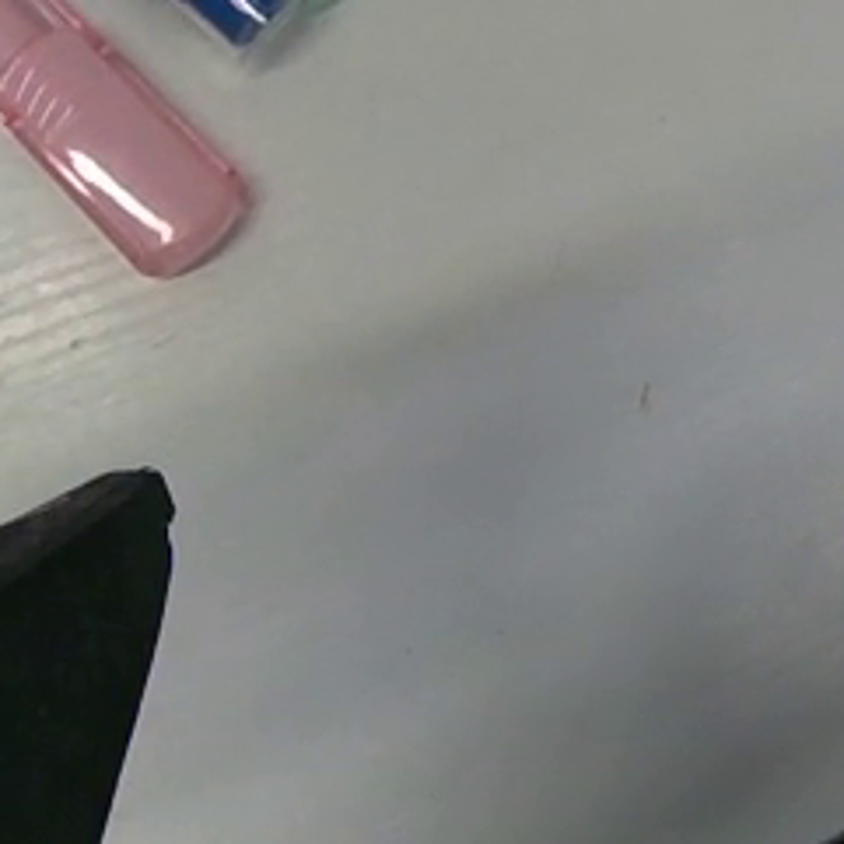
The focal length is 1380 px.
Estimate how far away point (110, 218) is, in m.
0.258
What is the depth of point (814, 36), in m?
0.309
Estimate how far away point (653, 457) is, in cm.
29.8
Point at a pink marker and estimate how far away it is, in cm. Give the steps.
Pixel: (162, 194)
Opposite edges: (4, 123), (95, 32)
Apparent span = √((95 − 4)² + (123 − 32)²) = 129 px
Real span ≈ 2.4 cm
Depth = focal length × real span ÷ apparent span = 1380 × 2.4 ÷ 129 = 25.7 cm
